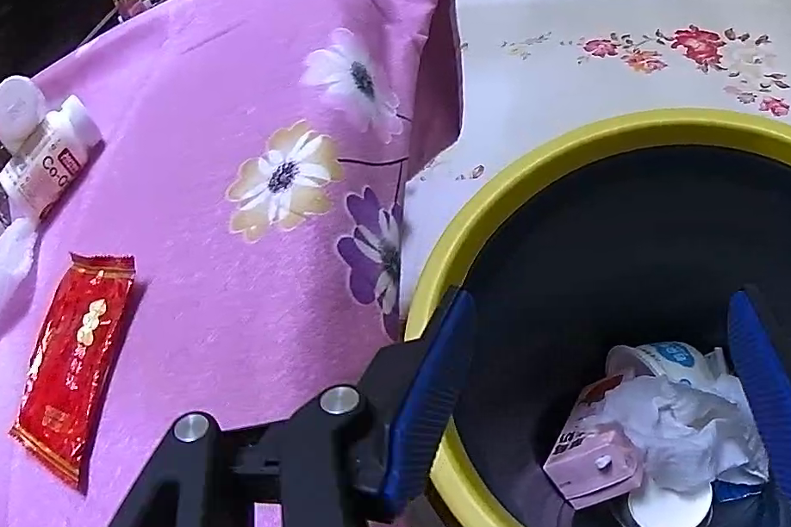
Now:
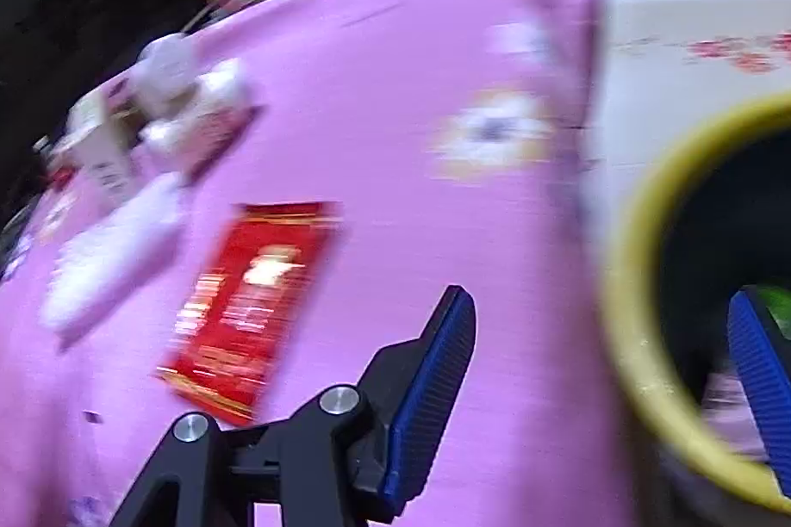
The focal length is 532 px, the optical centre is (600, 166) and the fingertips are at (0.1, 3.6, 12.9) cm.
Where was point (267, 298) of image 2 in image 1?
[83, 356]
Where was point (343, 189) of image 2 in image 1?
[147, 242]
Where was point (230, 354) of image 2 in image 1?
[60, 412]
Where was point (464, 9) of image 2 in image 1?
[287, 32]
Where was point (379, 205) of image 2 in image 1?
[173, 261]
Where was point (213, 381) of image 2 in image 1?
[49, 440]
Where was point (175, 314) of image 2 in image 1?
[26, 368]
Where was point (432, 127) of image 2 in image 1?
[234, 172]
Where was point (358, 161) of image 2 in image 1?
[166, 210]
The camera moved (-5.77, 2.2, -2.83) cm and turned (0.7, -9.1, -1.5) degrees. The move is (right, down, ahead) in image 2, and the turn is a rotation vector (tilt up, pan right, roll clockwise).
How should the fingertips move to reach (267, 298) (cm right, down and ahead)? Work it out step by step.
Same point in image 1: (83, 356)
Lens distortion: too large to triangulate
Depth ≈ 20.2 cm
Right of the camera ≈ -15.2 cm
Down from the camera ≈ 6.0 cm
From the fingertips = (right, down, depth) − fingertips = (-15.2, 6.0, 20.2) − (0.1, 3.6, 12.9) = (-15.3, 2.4, 7.3) cm
Between the fingers? no
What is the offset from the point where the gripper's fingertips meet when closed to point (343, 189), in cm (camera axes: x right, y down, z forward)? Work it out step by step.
Same point in image 1: (147, 242)
Lens distortion: too large to triangulate
Depth ≈ 24.6 cm
Right of the camera ≈ -13.0 cm
Down from the camera ≈ 1.2 cm
From the fingertips = (right, down, depth) − fingertips = (-13.0, 1.2, 24.6) − (0.1, 3.6, 12.9) = (-13.1, -2.4, 11.7) cm
Between the fingers? no
